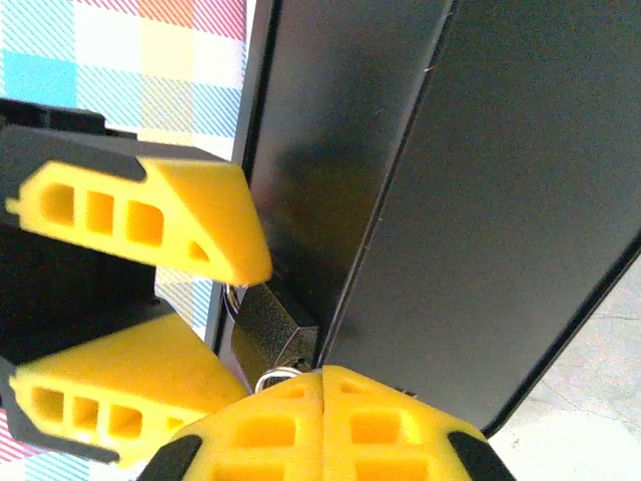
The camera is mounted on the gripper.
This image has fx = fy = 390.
(1) How far from the camera would you say pixel column 102, row 288 is? Give it in cm.
Solution: 15.1
(2) depth of pixel column 636, row 119
Give it in cm.
Solution: 12.6
(3) Is distance camera to pixel column 451, row 86 smaller than 4 cm? Write 1 for yes and 0 for no.
Solution: 0
(4) Tell me which of pixel column 562, row 230 and pixel column 483, row 416 is more distant from the lens.
Solution: pixel column 483, row 416
(5) Need depth of pixel column 172, row 62 from the camera. Give it in cm.
Solution: 66.0
